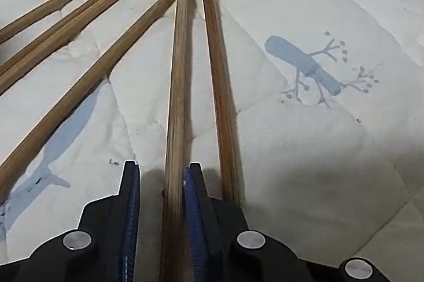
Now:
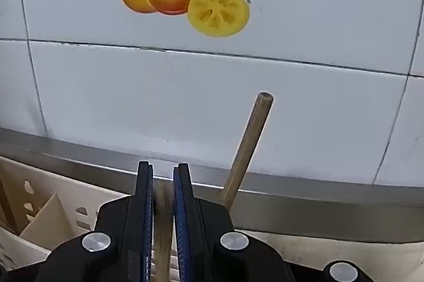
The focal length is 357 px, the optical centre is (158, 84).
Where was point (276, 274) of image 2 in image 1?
on the gripper
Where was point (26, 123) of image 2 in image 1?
out of view
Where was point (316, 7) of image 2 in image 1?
out of view
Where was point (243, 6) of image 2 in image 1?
out of view
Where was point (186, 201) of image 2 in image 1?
on the gripper
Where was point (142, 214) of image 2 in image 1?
on the gripper
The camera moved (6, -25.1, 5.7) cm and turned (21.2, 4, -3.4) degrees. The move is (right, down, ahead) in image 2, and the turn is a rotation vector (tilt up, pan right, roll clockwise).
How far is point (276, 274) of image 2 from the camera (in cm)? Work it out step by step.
Same point in image 1: it moves with the camera, so can't triangulate
Depth by eye: about 6.4 cm
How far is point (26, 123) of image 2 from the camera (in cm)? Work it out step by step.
Same point in image 1: out of view, so can't triangulate
Depth by eye: about 36.8 cm
